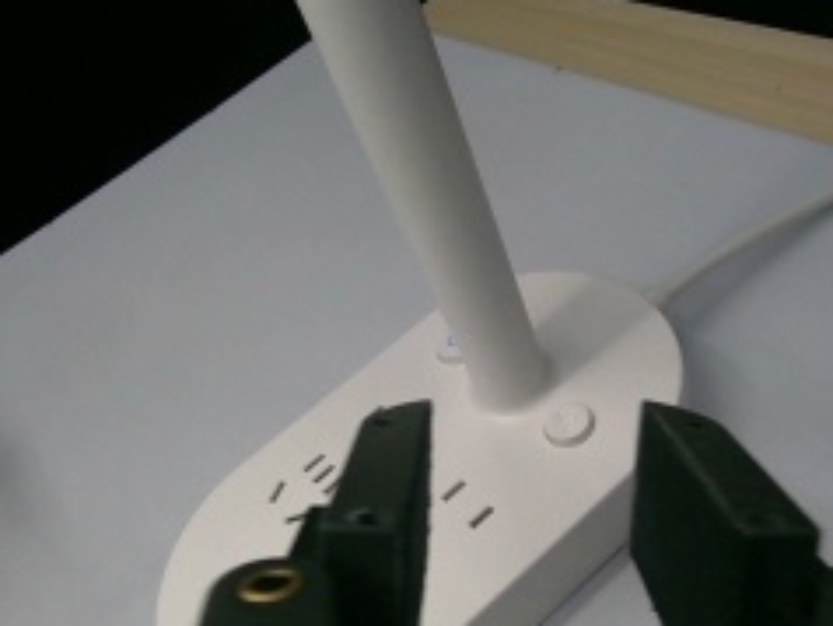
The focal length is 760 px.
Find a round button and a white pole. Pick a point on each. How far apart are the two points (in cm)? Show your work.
Round button: pixel (568, 421), depth ≈ 21.7 cm
White pole: pixel (369, 26), depth ≈ 14.3 cm
Difference in the image plane ≈ 9.0 cm
Depth difference = 21.7 - 14.3 = 7.4 cm
Straight-line distance = sqrt(difference in the image plane^2 + depth difference^2) = sqrt(9.0^2 + 7.4^2) = 11.7 cm
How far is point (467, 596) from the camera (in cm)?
19.6
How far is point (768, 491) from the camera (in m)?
0.08
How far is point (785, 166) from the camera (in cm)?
29.9
